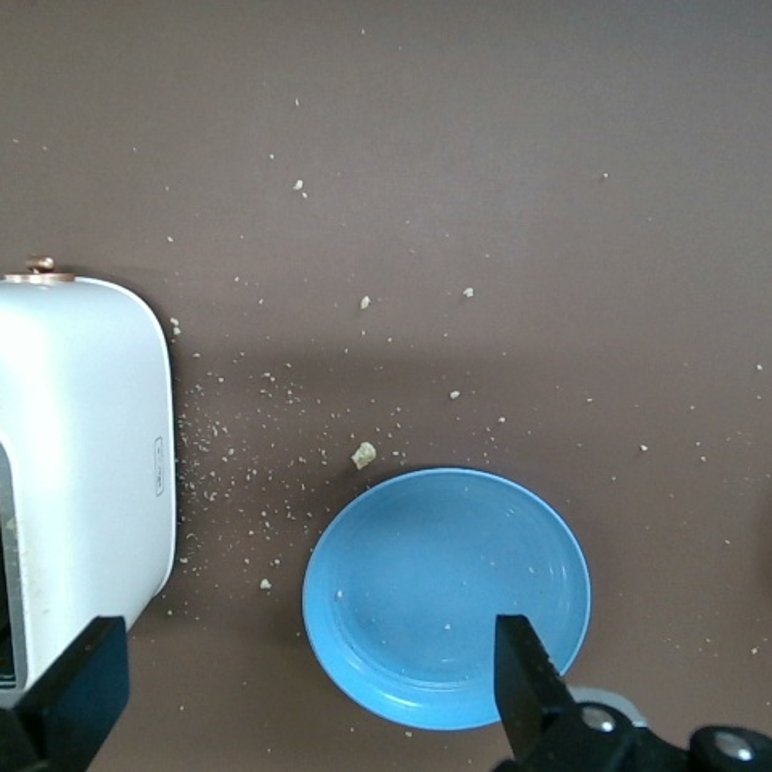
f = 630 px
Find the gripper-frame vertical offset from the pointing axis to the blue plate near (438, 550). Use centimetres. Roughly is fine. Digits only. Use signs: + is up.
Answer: -7
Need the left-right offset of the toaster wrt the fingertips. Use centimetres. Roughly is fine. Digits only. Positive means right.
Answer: -13
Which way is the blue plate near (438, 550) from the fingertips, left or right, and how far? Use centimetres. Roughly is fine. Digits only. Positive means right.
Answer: +7
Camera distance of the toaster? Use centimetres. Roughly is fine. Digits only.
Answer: 27
